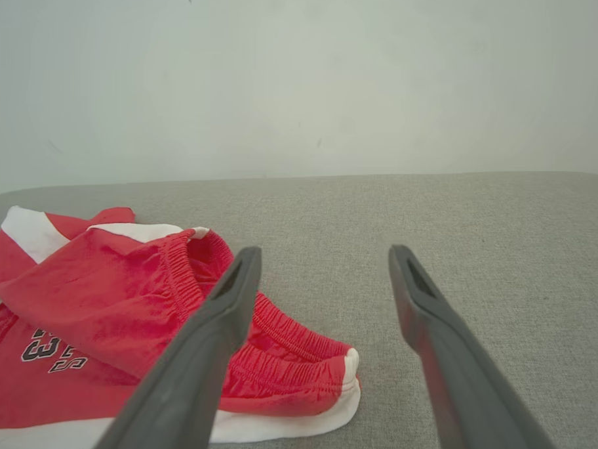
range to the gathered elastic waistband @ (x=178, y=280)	23.2 cm
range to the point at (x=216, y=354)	7.6 cm
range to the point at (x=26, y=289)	25.5 cm
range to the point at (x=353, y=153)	58.8 cm
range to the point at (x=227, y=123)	60.7 cm
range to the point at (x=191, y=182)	49.0 cm
